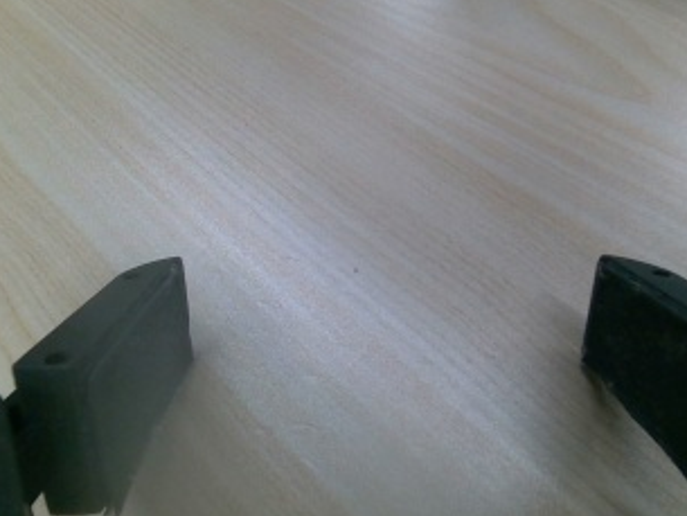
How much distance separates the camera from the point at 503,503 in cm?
8.9

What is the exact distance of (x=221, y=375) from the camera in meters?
0.100

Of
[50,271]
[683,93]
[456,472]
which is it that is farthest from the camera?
[683,93]

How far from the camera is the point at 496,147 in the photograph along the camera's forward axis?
0.128m

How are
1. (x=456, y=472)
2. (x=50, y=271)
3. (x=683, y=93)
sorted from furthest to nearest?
(x=683, y=93)
(x=50, y=271)
(x=456, y=472)

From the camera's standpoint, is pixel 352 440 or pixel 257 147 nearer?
pixel 352 440

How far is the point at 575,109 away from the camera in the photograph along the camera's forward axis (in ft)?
0.439

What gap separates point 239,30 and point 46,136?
2.52 inches

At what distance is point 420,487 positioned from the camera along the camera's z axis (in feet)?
0.296

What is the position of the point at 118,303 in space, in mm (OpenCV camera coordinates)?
(-33, 7, 72)

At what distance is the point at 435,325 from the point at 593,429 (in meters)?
0.036

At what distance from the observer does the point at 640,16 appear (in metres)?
0.152

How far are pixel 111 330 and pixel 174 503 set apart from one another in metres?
0.043

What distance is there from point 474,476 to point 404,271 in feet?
0.144

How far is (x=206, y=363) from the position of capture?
0.101m

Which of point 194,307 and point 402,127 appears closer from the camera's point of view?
point 194,307

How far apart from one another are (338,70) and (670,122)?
92 mm

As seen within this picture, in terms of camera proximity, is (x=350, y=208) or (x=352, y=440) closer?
(x=352, y=440)

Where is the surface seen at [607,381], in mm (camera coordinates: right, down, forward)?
(49, 23, 91)

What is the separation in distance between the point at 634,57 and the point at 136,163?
0.475 ft

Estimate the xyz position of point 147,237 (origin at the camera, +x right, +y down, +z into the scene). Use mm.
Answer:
(-46, -5, 116)

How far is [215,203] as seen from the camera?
4.73 inches

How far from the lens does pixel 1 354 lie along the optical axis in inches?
4.04
